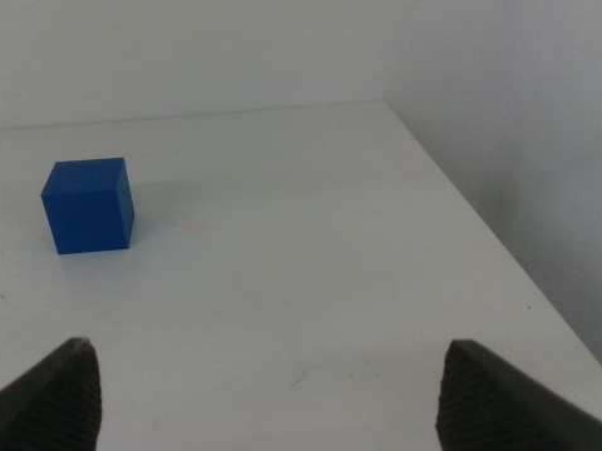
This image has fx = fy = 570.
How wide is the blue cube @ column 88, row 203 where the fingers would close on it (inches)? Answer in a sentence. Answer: To fit around the blue cube @ column 88, row 203, the fingers should spread 2.4 in.
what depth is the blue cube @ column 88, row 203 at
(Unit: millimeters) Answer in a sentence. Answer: Along the camera's viewing axis, the blue cube @ column 88, row 203 is 390 mm out.
